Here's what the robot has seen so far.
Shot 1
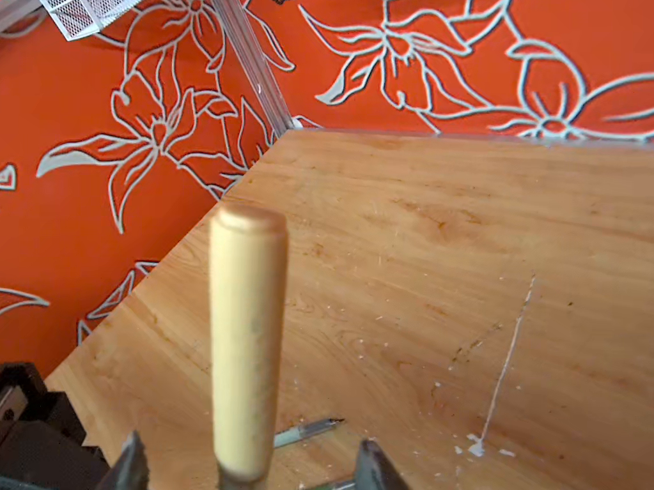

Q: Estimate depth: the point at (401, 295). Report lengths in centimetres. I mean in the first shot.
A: 50.1 centimeters
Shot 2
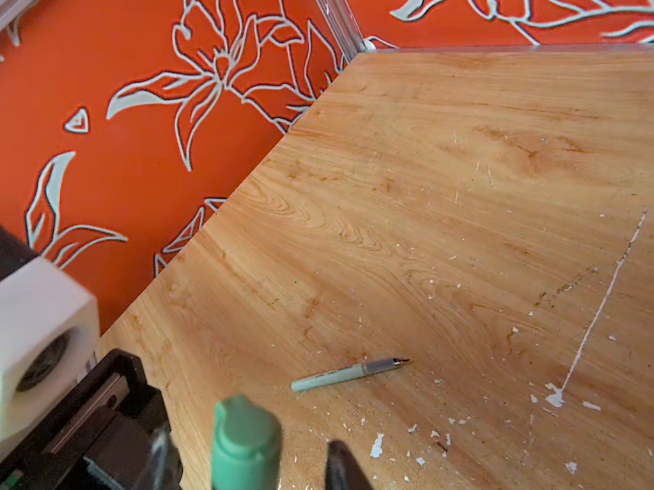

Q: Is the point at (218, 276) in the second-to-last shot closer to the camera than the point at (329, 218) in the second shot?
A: Yes
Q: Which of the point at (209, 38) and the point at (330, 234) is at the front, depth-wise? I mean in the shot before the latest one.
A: The point at (330, 234)
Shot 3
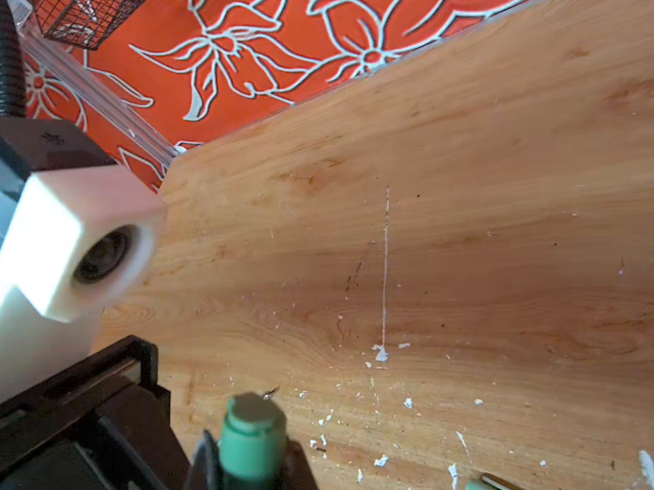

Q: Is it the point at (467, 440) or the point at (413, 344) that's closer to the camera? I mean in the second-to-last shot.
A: The point at (467, 440)
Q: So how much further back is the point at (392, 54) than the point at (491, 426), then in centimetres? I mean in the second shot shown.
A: 41.1 centimeters
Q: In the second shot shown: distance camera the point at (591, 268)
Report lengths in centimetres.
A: 40.4 centimeters
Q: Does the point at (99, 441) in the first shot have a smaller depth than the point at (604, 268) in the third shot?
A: No
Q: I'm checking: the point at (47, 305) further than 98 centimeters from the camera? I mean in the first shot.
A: No
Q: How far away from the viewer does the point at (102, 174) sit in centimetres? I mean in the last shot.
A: 9.4 centimeters
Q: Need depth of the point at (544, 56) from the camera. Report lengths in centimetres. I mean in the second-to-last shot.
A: 58.7 centimeters
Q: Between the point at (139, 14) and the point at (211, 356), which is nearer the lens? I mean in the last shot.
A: The point at (211, 356)
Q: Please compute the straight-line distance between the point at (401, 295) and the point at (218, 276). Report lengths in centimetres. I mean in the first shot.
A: 44.4 centimeters
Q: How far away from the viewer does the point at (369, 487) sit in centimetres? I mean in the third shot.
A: 33.6 centimeters
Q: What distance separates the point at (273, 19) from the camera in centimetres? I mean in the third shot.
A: 59.1 centimeters
